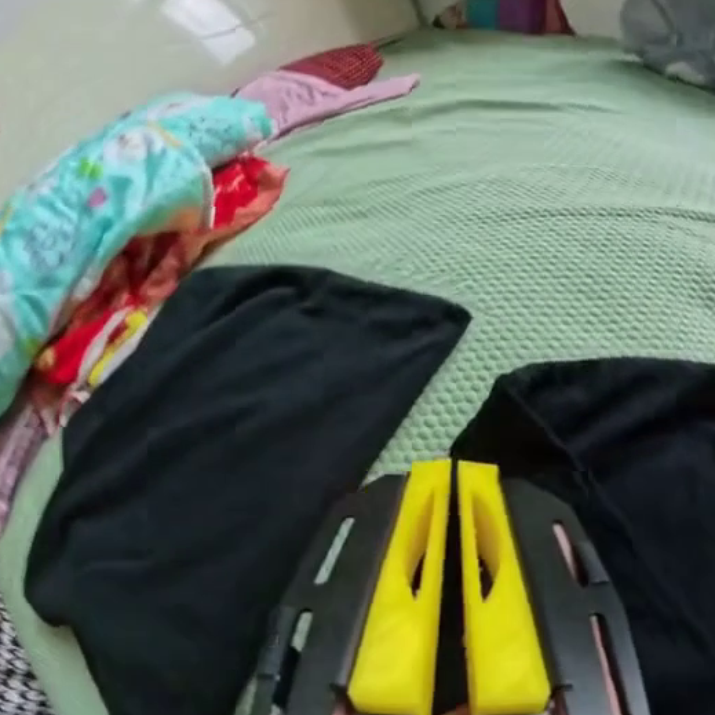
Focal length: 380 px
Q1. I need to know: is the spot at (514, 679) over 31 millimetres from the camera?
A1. yes

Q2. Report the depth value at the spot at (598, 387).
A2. about 137 millimetres

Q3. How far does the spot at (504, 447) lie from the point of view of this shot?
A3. about 140 millimetres

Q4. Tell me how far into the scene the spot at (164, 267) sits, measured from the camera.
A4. about 408 millimetres

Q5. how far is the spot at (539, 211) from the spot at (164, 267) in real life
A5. about 365 millimetres

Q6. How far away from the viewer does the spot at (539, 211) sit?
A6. about 242 millimetres

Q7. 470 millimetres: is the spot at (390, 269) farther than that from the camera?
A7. no

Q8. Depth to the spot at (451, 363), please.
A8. about 185 millimetres

